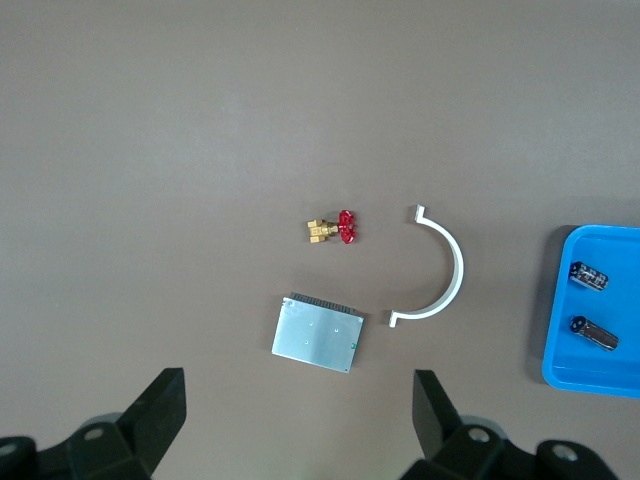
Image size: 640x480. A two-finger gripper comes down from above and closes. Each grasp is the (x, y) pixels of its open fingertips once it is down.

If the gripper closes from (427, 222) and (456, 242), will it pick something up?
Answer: No

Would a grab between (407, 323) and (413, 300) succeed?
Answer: Yes

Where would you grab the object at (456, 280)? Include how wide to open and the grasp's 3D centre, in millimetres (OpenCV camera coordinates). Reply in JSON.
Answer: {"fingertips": [[444, 274], [465, 278]], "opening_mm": 33, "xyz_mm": [210, 51, 616]}

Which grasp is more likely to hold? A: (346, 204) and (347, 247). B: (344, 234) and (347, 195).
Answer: A

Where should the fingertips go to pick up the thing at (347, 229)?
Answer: [[332, 227], [360, 225]]

